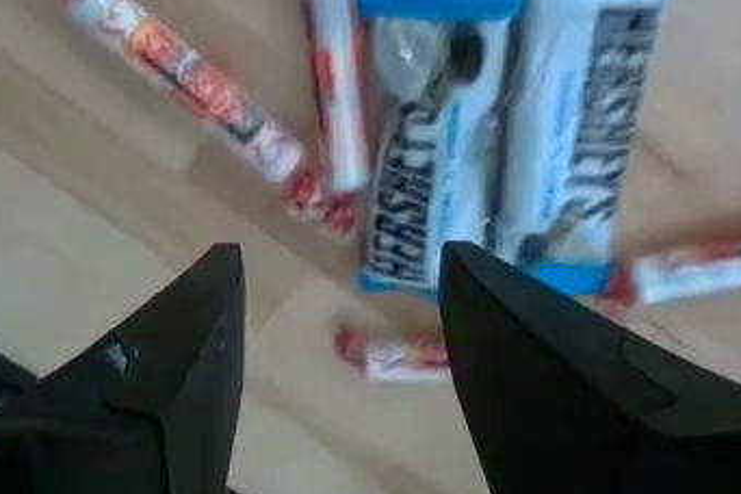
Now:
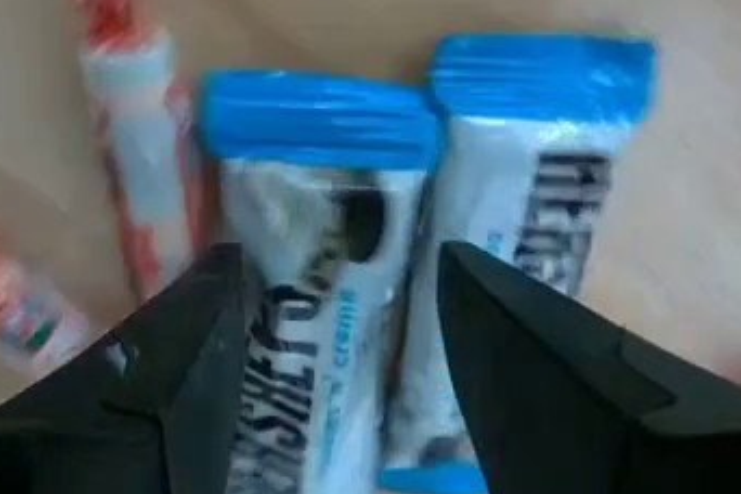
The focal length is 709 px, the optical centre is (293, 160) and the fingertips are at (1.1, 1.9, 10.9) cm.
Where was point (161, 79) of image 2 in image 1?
out of view
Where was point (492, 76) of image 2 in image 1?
out of view
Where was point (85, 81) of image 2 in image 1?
out of view
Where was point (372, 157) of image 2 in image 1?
[474, 13]
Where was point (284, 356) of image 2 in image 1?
[412, 152]
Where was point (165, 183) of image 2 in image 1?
[341, 20]
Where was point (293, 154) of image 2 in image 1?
[418, 13]
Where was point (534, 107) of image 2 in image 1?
out of view
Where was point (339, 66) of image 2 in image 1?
out of view
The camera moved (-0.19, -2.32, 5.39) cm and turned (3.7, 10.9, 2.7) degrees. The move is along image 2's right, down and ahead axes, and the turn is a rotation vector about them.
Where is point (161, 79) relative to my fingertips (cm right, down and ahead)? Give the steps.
In image 1: out of view, so can't triangulate
Depth by eye ≈ 9.6 cm
Right of the camera = (x − centre x) × depth / focal length = (161 − 293) × 9.6 / 709 = -1.8 cm
Down from the camera = (y − centre y) × depth / focal length = (79 − 160) × 9.6 / 709 = -1.1 cm
Offset = (right, down, depth) − fingertips = (-1.8, -1.1, 9.6) − (1.1, 1.9, 10.9) = (-2.9, -3.0, -1.3) cm
Between the fingers? no
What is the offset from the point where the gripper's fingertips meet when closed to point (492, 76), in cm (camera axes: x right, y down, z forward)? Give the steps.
In image 1: out of view, so can't triangulate
Depth by eye ≈ 10.0 cm
Right of the camera = (x − centre x) × depth / focal length = (492 − 293) × 10.0 / 709 = 2.8 cm
Down from the camera = (y − centre y) × depth / focal length = (76 − 160) × 10.0 / 709 = -1.2 cm
Offset = (right, down, depth) − fingertips = (2.8, -1.2, 10.0) − (1.1, 1.9, 10.9) = (1.7, -3.1, -0.9) cm
Between the fingers? no
